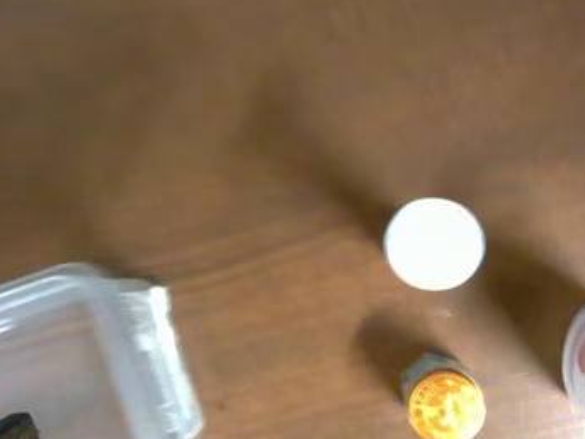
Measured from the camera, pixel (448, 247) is 20 centimeters away.
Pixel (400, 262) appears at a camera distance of 21 centimeters.
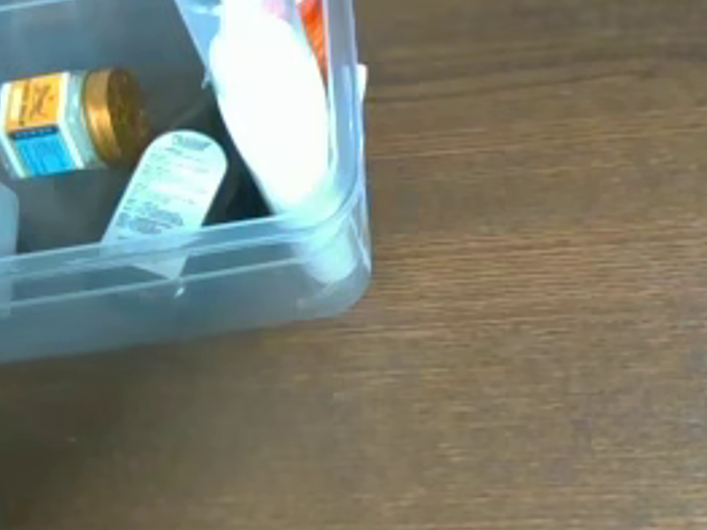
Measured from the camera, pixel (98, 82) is 35 centimeters away.
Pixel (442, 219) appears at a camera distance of 35 centimeters.
